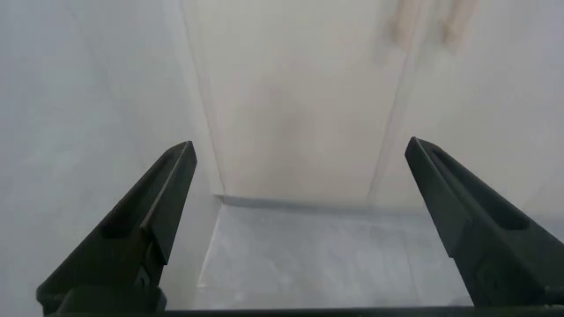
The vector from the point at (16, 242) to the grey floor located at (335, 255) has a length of 675 mm.
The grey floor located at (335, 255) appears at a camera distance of 779 mm.
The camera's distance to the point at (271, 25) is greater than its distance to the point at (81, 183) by 161 mm.
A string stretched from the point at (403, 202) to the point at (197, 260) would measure 542 mm.
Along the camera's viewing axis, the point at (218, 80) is 550 mm out.
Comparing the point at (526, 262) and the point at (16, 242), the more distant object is the point at (16, 242).
